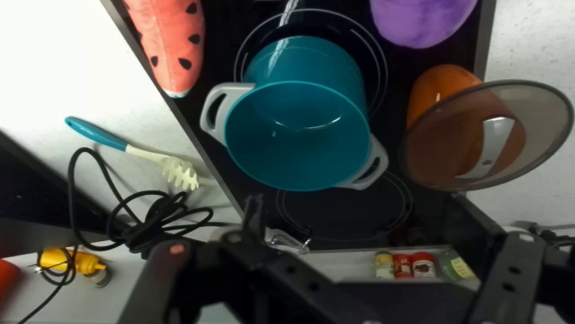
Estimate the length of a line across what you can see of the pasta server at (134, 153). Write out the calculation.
Real size ≈ 16.4 cm
Opposite edges: (65, 123), (198, 181)
Apparent size = √((198 − 65)² + (181 − 123)²) = 145 px
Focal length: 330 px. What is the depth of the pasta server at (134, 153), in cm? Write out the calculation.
Distance = focal length × real size / apparent size = 330 × 16.4 / 145 = 37.3 cm
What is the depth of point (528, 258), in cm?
9.8
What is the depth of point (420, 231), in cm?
47.3
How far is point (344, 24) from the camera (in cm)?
26.5
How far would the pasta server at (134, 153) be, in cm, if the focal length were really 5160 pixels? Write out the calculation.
Distance = focal length × real size / apparent size = 5160 × 16.4 / 145 = 583.6 cm
